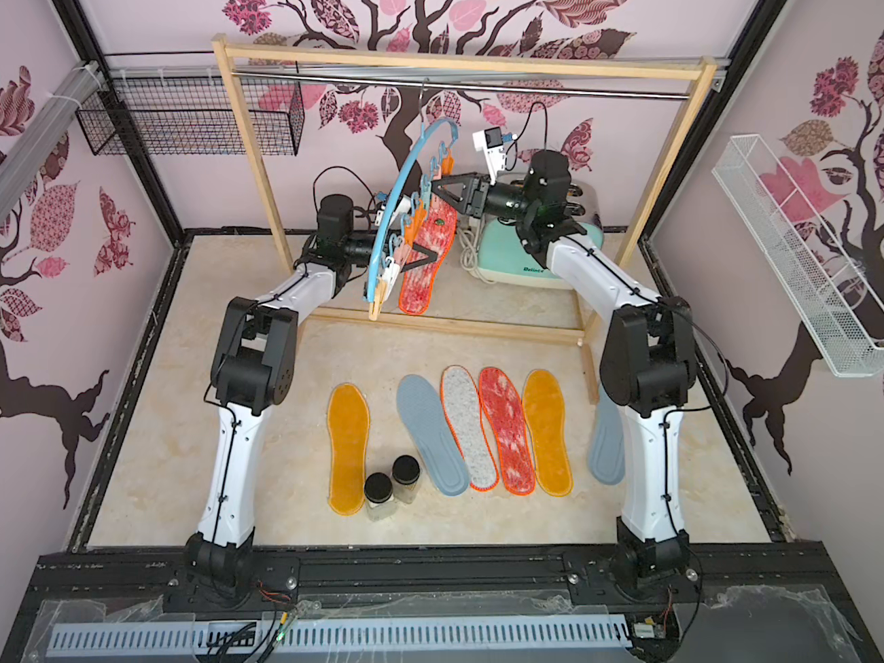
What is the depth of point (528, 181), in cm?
77.3
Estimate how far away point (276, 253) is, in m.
0.899
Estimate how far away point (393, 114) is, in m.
1.046
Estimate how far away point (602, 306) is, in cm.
64.4
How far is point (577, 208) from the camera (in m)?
1.041
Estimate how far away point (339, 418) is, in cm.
92.7
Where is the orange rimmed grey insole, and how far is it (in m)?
(458, 390), 0.956 m
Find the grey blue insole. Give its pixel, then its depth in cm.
(418, 397), 95.4 cm
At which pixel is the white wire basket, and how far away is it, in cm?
(785, 236), 84.6 cm
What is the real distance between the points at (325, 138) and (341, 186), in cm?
32.4
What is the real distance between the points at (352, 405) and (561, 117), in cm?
73.4
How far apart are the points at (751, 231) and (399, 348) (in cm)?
67.2
